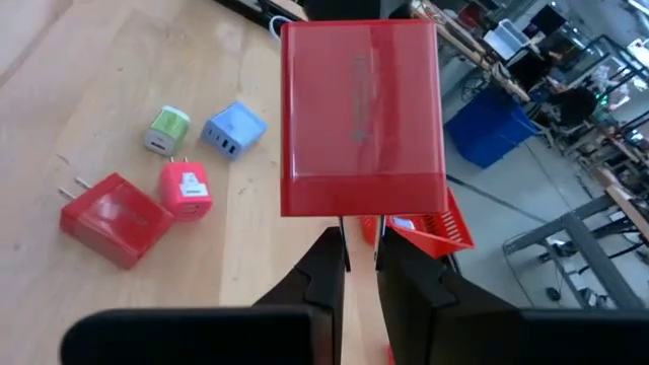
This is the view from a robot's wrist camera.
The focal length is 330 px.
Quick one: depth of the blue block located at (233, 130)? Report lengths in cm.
I'd say 33.2 cm.
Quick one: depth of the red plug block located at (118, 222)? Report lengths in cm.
I'd say 21.7 cm.
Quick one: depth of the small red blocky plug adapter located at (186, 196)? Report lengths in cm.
I'd say 25.1 cm.
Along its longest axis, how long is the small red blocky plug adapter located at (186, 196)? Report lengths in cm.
Around 4.9 cm, longest side.
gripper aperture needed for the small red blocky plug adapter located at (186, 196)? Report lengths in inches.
Around 1.4 in across.
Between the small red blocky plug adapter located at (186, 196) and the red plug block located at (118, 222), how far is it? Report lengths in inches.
approx 1.9 in
